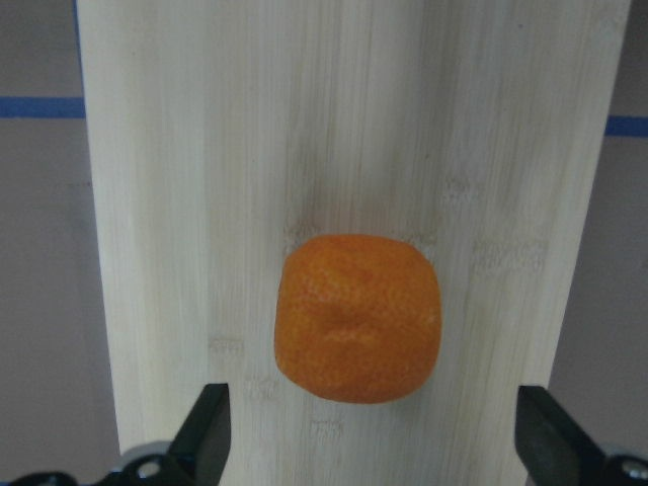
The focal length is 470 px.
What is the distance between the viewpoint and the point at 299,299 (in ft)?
0.606

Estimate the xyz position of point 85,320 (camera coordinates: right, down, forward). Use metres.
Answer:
(-0.133, 0.042, 0.258)

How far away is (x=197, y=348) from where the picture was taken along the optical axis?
0.829 ft

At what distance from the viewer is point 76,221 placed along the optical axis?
24.1 centimetres

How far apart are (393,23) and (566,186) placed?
113 mm

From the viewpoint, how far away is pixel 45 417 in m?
0.278

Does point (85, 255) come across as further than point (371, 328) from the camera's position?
Yes

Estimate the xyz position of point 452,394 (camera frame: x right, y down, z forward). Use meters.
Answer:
(0.070, 0.084, 0.263)

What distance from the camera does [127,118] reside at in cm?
21.6

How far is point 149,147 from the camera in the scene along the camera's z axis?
220mm

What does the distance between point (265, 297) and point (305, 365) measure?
0.067 m

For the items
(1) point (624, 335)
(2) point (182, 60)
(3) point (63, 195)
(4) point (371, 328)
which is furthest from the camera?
(1) point (624, 335)

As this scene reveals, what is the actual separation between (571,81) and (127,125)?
0.204 metres

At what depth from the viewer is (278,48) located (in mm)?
207

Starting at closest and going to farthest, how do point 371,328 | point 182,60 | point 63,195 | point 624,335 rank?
point 371,328
point 182,60
point 63,195
point 624,335

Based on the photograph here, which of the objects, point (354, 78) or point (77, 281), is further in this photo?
point (77, 281)

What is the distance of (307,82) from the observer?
0.211 meters

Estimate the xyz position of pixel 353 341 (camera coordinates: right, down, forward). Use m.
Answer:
(0.010, 0.037, 0.178)

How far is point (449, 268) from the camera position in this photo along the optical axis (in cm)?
23.9

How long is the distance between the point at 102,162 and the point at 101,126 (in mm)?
17

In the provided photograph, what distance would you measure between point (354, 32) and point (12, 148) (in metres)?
0.174

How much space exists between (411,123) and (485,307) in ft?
0.340

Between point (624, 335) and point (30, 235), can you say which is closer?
point (30, 235)
